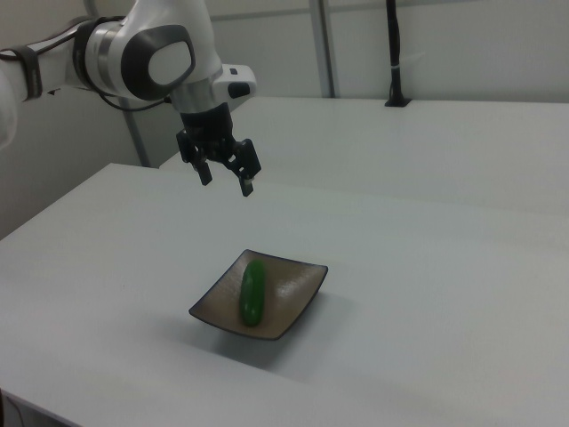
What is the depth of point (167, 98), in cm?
81.0
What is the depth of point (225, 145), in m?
0.843
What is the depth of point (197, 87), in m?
0.767
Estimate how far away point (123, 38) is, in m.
0.664
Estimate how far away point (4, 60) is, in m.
0.633
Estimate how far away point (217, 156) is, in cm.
85.7
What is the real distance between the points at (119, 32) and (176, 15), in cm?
7.7
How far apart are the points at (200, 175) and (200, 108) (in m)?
0.171
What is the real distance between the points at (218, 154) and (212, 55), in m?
0.156
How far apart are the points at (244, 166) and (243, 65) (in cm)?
15.6
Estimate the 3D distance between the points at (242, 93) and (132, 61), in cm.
18.7
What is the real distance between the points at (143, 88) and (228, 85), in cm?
14.5
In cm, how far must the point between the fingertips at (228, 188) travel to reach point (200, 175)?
5.3
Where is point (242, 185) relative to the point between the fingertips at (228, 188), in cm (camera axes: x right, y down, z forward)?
2.8, -0.2, -4.6
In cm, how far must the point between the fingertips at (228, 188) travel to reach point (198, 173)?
5.7
